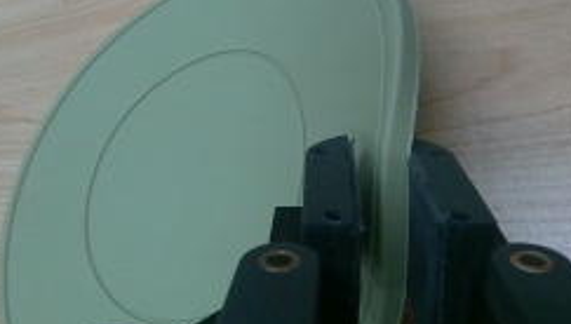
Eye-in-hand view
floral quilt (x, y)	Not found
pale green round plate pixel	[186, 158]
